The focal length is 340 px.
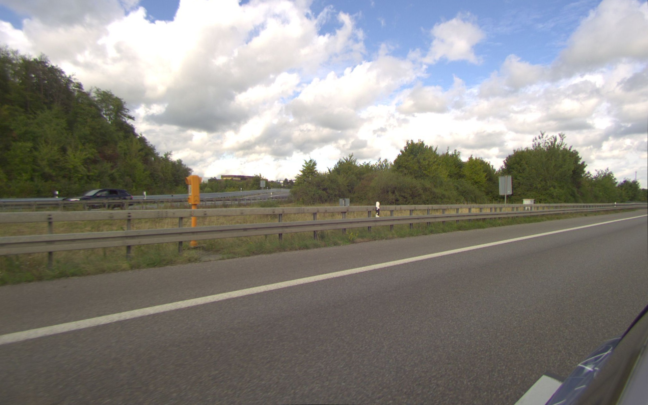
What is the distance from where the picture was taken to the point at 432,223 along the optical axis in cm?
1547

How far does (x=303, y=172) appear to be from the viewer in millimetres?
39523

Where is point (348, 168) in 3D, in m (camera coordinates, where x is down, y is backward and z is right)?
(-4.28, -49.54, 4.21)

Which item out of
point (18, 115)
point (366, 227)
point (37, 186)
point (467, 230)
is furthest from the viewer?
point (18, 115)

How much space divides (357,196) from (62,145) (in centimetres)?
4833

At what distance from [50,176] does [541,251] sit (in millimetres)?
59244

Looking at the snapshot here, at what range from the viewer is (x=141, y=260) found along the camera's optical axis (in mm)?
7104

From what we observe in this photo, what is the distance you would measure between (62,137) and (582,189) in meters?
77.1

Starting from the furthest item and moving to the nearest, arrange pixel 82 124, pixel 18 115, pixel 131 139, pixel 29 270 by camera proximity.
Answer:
pixel 131 139
pixel 82 124
pixel 18 115
pixel 29 270

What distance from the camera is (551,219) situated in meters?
22.7

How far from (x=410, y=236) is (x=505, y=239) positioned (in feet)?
10.8

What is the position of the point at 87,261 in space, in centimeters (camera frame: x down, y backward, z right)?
(125, -693, -479)

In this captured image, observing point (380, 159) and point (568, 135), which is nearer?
point (568, 135)

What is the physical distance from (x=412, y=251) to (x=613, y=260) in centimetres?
476

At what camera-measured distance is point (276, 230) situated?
30.8 ft

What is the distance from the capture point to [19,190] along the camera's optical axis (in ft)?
139

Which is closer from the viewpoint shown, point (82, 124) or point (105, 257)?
point (105, 257)

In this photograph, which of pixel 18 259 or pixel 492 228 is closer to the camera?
pixel 18 259

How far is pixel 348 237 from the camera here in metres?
11.0

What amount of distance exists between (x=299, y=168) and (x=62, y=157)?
131ft

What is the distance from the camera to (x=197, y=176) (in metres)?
9.97

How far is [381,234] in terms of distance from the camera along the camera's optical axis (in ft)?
39.9

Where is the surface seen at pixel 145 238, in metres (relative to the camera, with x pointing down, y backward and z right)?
(0.83, -7.23, -3.76)
